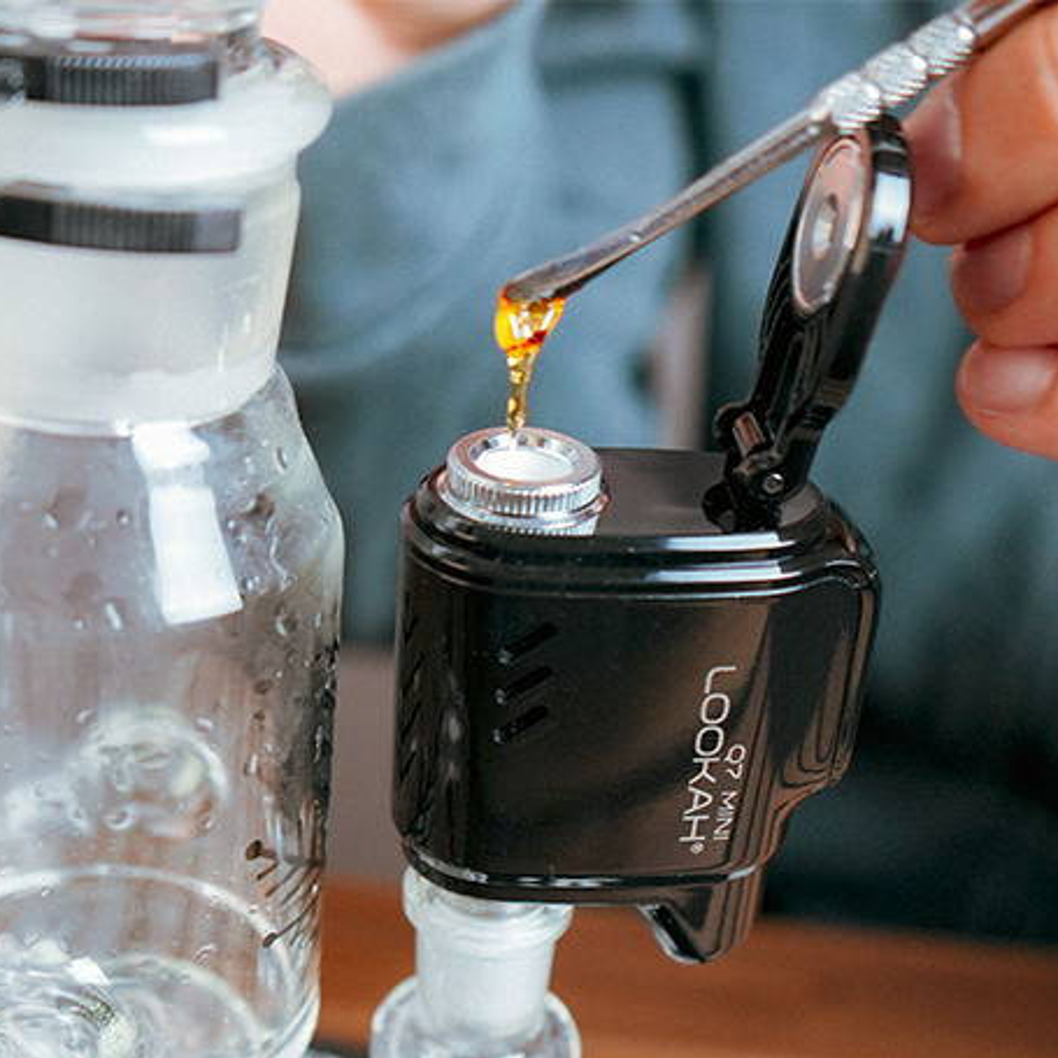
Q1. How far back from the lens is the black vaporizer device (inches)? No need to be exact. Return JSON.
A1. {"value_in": 12}

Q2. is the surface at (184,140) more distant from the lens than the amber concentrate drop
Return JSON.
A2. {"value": false}

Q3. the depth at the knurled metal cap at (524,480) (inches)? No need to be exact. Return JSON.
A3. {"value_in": 12}

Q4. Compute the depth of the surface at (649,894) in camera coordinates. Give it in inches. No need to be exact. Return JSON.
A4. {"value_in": 13}

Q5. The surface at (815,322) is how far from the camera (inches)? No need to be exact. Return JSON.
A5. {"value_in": 12}

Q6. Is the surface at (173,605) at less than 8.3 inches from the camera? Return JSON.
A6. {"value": false}

